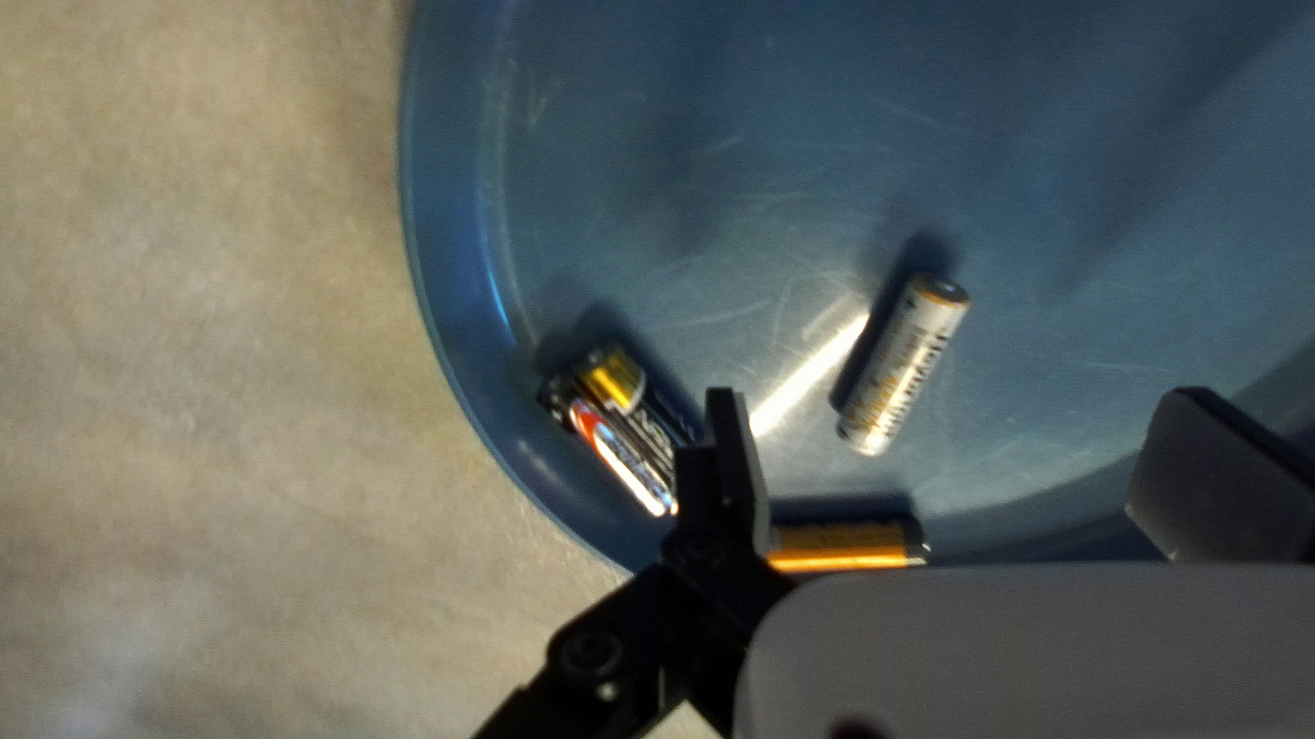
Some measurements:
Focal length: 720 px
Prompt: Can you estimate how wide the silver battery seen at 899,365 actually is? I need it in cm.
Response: 1.4 centimeters

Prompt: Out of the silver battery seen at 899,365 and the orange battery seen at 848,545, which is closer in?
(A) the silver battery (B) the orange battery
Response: A

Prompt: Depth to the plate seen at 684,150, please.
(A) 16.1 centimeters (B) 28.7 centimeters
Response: A

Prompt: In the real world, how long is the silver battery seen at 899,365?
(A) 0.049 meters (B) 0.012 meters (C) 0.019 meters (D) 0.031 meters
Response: A

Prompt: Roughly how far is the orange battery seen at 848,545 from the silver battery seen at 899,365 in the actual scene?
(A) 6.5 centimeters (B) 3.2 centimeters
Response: A

